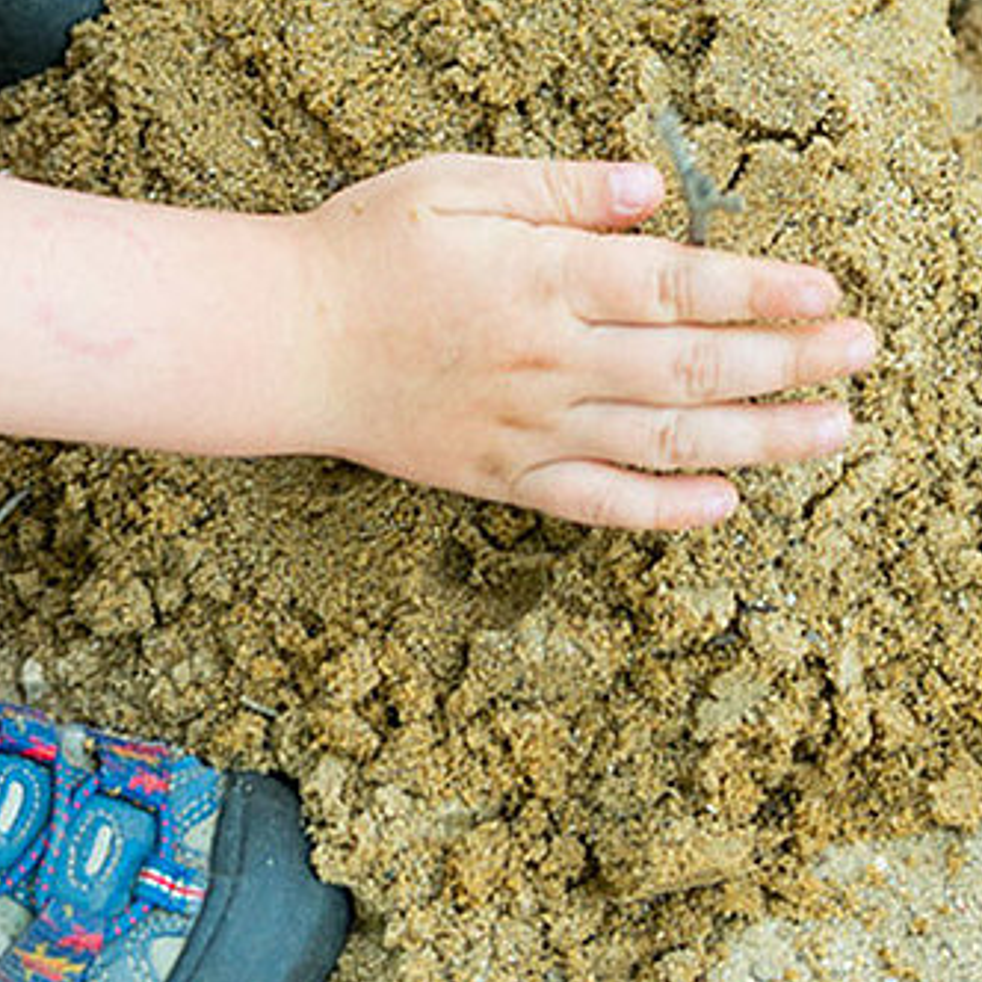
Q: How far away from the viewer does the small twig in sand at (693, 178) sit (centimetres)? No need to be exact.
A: Around 55 centimetres.
